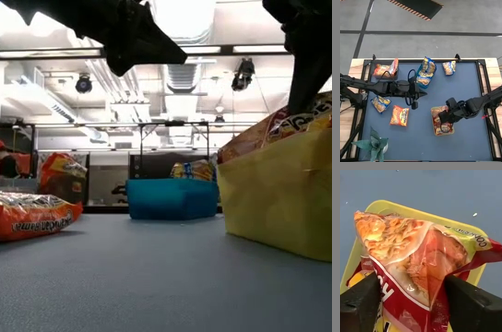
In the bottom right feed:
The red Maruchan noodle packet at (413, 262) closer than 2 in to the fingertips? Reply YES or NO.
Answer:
YES
